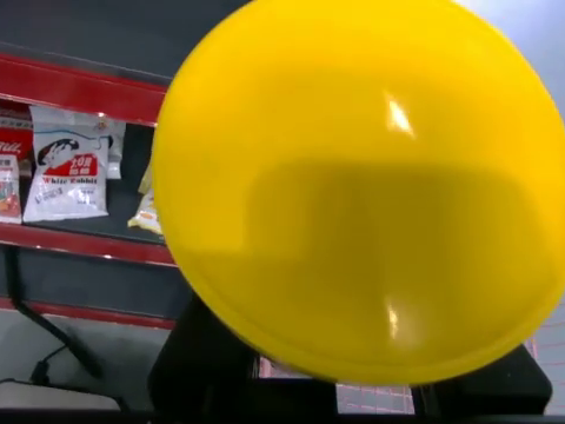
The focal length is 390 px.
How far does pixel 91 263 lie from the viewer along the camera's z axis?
107.3cm

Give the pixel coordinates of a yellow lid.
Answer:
(366, 189)

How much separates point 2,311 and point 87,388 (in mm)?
313

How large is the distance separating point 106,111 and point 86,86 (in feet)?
0.086

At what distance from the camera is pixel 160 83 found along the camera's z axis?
361 mm

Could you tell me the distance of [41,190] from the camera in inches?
27.81

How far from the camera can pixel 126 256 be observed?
2.392ft

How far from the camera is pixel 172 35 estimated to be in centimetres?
39.1

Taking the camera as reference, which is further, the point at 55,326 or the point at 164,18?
the point at 55,326

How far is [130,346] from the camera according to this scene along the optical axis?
3.590 feet

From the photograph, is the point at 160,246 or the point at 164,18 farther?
the point at 160,246

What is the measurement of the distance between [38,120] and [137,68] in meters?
0.488

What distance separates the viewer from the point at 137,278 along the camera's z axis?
3.504 feet

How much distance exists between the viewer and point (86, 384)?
1.050 m

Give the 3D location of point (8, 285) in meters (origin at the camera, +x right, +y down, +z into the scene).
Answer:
(-0.697, 0.188, 1.013)

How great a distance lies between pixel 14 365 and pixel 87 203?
631 mm

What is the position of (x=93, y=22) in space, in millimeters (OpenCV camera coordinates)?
(-181, -182, 379)
